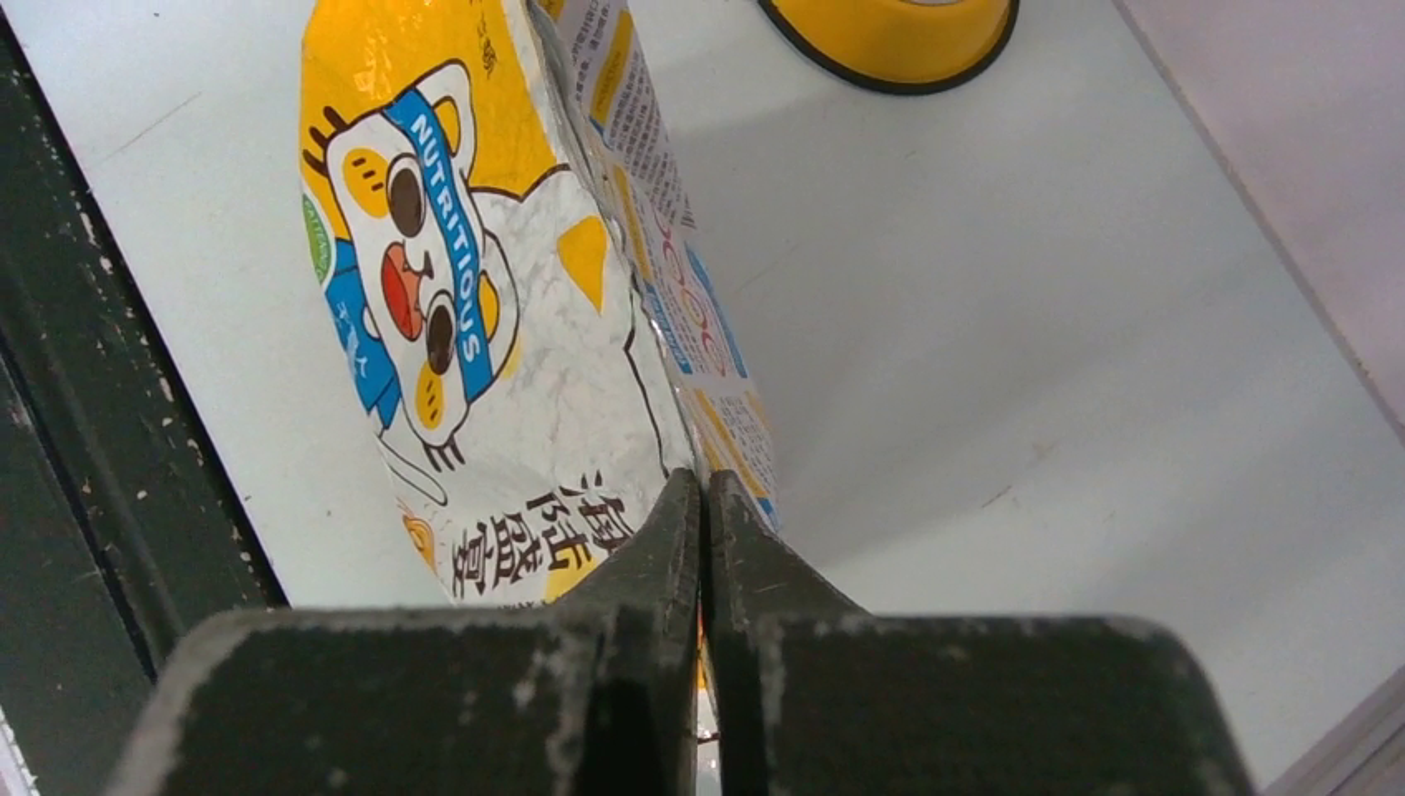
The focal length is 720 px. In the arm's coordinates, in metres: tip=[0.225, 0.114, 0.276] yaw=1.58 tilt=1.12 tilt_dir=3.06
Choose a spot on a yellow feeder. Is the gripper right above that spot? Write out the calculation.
Yellow feeder: at (900, 45)
Where the gripper would land: (620, 536)
Offset right in the picture ≈ 0.179 m
Offset up in the picture ≈ 0.328 m
Picture right, in the arm's axes = (cos(yaw), sin(yaw)) = (cos(1.58), sin(1.58)) = (-0.009, 1.000)
Picture up, in the arm's axes = (-sin(yaw), cos(yaw)) = (-1.000, -0.009)
Move = offset right × picture right + offset up × picture up = 0.179 × (-0.009, 1.000) + 0.328 × (-1.000, -0.009) = (-0.330, 0.176) m
Target = tip + move = (0.225, 0.114) + (-0.330, 0.176) = (-0.105, 0.290) m
Distance to move = √((-0.330)² + 0.176²) = 0.374 m
Lined up (within 0.02 m)? 0.374 ≥ 0.02, so no
